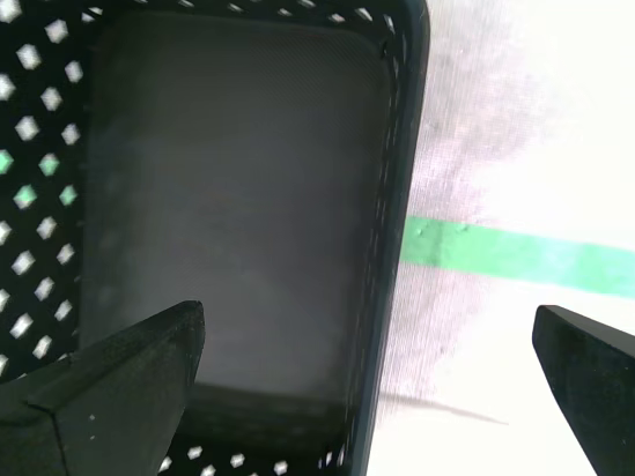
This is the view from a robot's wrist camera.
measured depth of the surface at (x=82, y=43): 17.5 cm
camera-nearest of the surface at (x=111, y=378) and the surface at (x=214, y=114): The surface at (x=111, y=378)
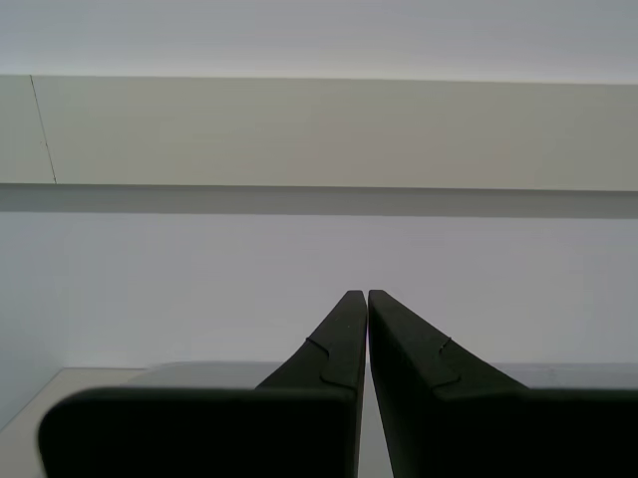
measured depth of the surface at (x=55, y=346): 58.6 cm
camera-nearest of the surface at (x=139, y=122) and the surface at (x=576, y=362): The surface at (x=139, y=122)
